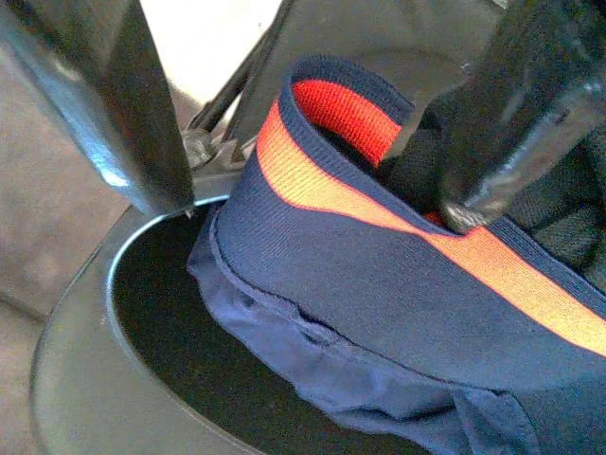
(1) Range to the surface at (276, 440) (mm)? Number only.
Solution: 312
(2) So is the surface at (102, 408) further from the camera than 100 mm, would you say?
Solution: yes
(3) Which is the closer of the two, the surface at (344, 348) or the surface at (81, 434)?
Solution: surface at (344, 348)
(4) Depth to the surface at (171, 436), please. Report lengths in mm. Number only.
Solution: 319
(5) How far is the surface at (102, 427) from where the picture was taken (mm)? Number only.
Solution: 312
